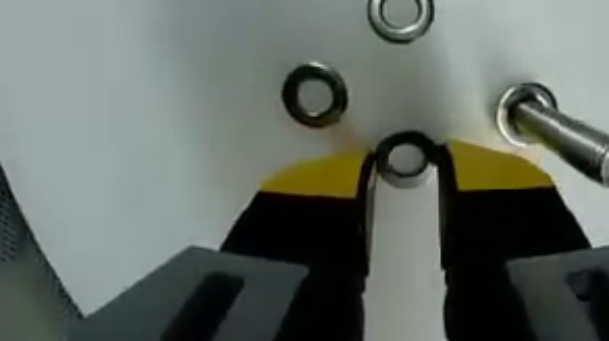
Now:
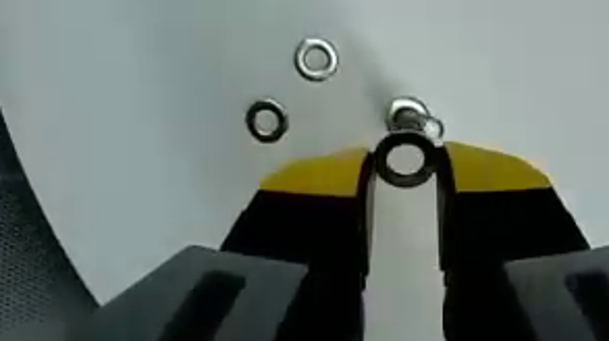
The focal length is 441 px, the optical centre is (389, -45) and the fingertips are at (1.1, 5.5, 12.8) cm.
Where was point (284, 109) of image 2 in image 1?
[341, 80]
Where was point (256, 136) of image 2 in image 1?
[298, 116]
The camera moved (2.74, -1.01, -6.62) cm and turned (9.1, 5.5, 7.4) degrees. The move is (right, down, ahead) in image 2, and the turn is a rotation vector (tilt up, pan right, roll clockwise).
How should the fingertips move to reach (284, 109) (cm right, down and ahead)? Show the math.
In image 1: (341, 80)
Lens distortion: too large to triangulate
Estimated depth ≈ 18.4 cm
Right of the camera ≈ -4.7 cm
Down from the camera ≈ 6.9 cm
Offset = (right, down, depth) - fingertips = (-4.7, 6.9, 18.4) - (1.1, 5.5, 12.8) = (-5.8, 1.4, 5.6) cm
Between the fingers? no
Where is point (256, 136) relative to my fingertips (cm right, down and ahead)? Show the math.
In image 1: (298, 116)
Lens distortion: too large to triangulate
Estimated depth ≈ 17.9 cm
Right of the camera ≈ -5.9 cm
Down from the camera ≈ 8.1 cm
Offset = (right, down, depth) - fingertips = (-5.9, 8.1, 17.9) - (1.1, 5.5, 12.8) = (-7.0, 2.6, 5.1) cm
Between the fingers? no
